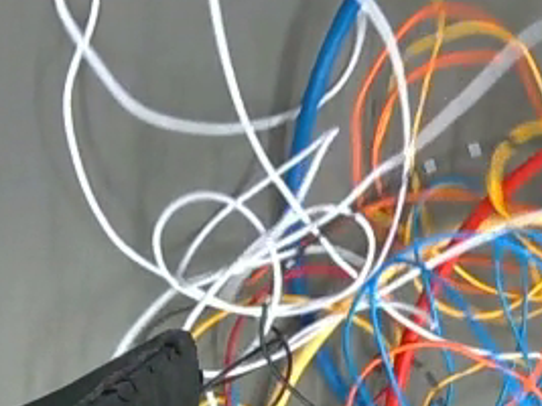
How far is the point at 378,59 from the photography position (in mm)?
293

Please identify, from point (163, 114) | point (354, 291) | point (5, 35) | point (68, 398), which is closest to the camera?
point (68, 398)

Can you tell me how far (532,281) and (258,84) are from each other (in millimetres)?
150

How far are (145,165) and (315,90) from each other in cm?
6.2

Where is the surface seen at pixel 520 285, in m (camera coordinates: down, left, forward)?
(0.035, -0.108, 0.332)

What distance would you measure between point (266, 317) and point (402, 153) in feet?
0.265

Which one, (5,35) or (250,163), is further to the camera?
(250,163)

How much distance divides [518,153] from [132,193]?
15.9cm

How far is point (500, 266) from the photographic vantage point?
32.5cm

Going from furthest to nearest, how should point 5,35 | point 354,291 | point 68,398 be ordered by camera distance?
point 354,291 > point 5,35 > point 68,398

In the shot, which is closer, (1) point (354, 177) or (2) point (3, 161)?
(2) point (3, 161)

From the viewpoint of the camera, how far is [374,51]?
0.292m

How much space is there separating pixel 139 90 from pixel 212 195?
42 mm

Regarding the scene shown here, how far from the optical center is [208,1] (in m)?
0.266

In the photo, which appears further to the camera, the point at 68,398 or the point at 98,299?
the point at 98,299

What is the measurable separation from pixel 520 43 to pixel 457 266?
0.095 meters

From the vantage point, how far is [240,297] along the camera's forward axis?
0.283 meters

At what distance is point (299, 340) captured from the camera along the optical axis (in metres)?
0.291

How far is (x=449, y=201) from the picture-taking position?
31.1 centimetres

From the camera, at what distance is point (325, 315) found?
29.5 cm

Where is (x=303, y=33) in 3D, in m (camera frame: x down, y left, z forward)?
(-0.058, -0.012, 0.280)

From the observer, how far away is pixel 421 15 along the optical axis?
29.7 cm

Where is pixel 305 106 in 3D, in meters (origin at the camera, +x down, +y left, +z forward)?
(-0.033, -0.012, 0.275)
